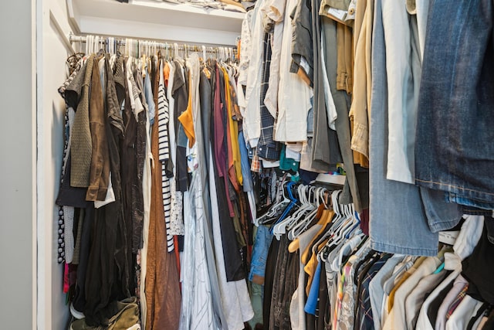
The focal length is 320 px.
The vector from the faded denim garment at pixel <260, 254> to the white hanger at pixel <296, 214> has a length of 0.3 metres.
Seen from the camera, the clothes hanger at pixel <286, 212> lies at a depth of 1.6 metres.
Relative to the camera, the closet rod at pixel <155, 44> sits at a depth of 1.6 metres.
Seen from the camera, of the point at <143, 88> and the point at <35, 164> the further one is the point at <143, 88>.
The faded denim garment at pixel <260, 254> lies at roughly 1.7 metres from the camera.
